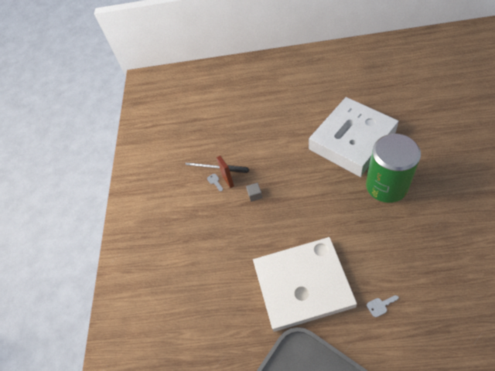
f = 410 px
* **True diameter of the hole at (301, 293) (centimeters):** 2.3
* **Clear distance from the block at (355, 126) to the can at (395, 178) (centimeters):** 1.2
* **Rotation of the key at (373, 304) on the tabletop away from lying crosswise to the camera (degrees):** 23
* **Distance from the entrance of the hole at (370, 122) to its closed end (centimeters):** 0.5
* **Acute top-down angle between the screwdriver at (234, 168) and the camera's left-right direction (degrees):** 12
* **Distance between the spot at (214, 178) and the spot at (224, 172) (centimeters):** 6.0
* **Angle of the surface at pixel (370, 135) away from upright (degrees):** 90
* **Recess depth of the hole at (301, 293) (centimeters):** 1.4
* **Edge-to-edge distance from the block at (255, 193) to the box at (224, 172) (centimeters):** 3.0
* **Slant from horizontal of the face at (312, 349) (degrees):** 0
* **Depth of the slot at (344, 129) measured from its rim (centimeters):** 2.6
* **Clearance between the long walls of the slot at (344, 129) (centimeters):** 1.5
